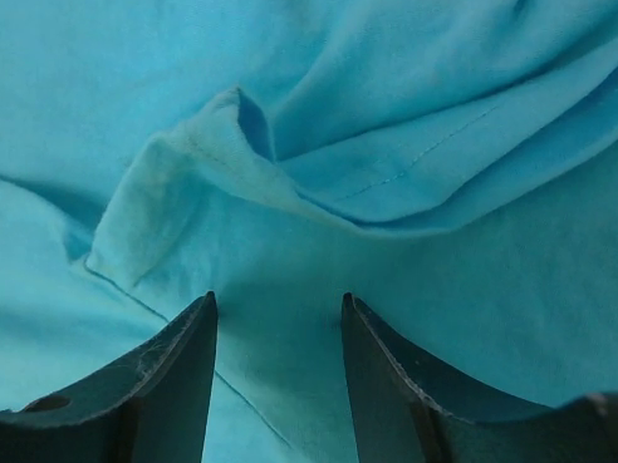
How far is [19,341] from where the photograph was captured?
0.195 meters

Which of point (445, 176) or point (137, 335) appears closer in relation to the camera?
point (445, 176)

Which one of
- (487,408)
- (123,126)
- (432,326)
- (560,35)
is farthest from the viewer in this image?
(123,126)

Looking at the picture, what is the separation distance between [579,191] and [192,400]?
11.0 cm

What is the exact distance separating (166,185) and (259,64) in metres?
0.045

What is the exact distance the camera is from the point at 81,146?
0.175 meters

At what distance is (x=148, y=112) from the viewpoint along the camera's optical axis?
16.3 centimetres

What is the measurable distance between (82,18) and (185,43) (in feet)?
0.149

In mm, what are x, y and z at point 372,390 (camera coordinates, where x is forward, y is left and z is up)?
(100, -13, -33)

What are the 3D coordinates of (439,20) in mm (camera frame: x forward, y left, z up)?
(125, -32, 53)

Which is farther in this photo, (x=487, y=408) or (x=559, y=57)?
(x=559, y=57)

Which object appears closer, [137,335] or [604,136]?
[604,136]

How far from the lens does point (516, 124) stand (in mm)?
125

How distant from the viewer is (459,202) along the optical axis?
0.133m

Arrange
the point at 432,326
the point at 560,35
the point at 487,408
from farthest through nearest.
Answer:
1. the point at 432,326
2. the point at 560,35
3. the point at 487,408

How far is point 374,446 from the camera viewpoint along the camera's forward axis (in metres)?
0.098

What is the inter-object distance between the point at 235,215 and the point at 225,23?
0.058m

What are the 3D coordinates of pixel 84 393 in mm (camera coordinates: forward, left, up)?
(76, 36, -26)

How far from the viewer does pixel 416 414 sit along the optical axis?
0.068 m

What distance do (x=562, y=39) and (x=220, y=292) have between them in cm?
11.5

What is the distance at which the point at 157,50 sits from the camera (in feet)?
0.519

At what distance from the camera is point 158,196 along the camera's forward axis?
0.135 m

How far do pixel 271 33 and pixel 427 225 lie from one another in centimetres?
7.0
